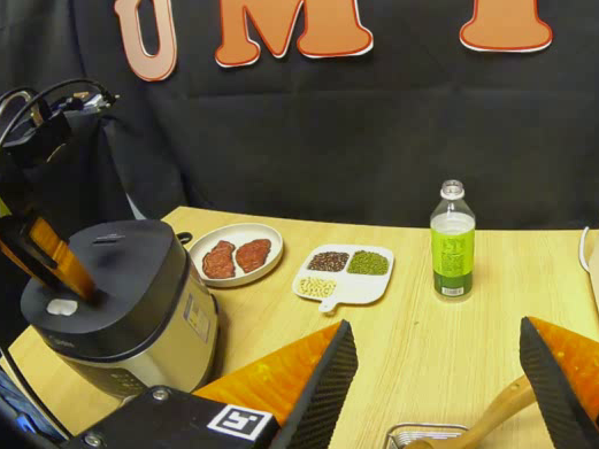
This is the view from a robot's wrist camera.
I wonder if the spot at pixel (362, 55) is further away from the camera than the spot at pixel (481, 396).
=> Yes
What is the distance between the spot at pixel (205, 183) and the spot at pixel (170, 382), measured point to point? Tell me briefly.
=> Just about 66.3 cm.
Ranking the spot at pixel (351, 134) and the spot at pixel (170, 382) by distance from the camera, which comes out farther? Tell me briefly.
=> Probably the spot at pixel (351, 134).
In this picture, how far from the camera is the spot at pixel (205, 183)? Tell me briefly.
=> Around 94.6 cm.
